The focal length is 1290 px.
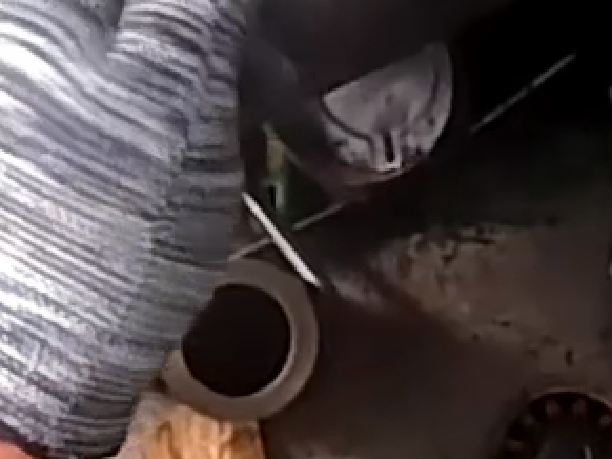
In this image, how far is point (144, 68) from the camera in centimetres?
27.4

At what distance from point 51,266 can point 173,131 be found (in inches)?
1.55

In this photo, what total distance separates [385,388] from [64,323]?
0.56 meters

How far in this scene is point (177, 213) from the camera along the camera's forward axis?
278mm

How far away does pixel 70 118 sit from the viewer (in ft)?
0.90

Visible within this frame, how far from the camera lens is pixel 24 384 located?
285 millimetres

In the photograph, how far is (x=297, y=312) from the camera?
70.6cm

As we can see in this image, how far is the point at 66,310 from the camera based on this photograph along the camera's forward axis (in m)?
0.28

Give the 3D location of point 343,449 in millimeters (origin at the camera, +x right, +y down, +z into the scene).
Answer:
(24, 140, 826)

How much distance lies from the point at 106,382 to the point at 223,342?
40.9 cm

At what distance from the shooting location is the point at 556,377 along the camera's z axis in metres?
0.81

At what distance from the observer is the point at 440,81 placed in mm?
783

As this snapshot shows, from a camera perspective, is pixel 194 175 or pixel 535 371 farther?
pixel 535 371

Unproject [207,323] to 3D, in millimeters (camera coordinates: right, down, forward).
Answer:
(-53, 50, 699)

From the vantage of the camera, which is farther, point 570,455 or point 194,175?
point 570,455

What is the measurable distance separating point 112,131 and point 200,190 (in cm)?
2.2

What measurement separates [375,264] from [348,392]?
0.275 feet

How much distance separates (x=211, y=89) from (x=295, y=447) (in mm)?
574

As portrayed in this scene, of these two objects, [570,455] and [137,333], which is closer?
[137,333]

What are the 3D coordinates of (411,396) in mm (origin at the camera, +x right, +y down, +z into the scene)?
(68, 107, 827)

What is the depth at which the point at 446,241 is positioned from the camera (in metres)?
0.83
